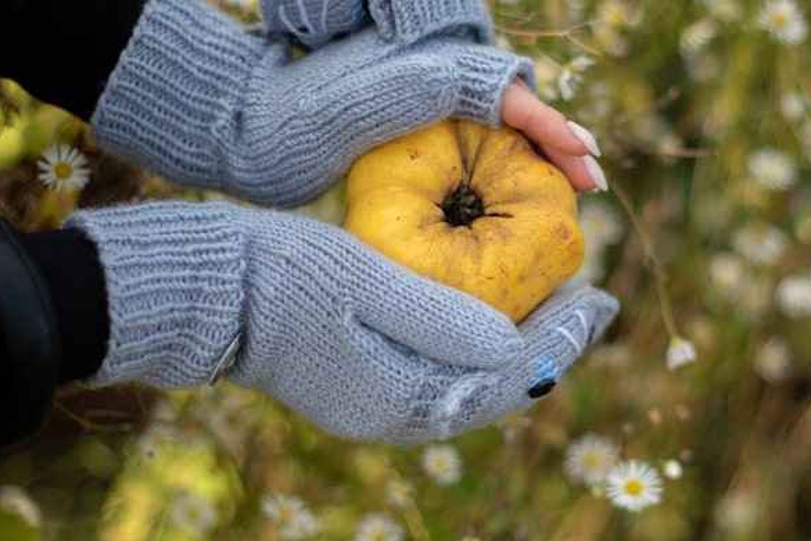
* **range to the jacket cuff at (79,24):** 22.3 in
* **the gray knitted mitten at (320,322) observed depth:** 20.8 in
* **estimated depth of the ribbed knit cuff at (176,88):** 22.6 in
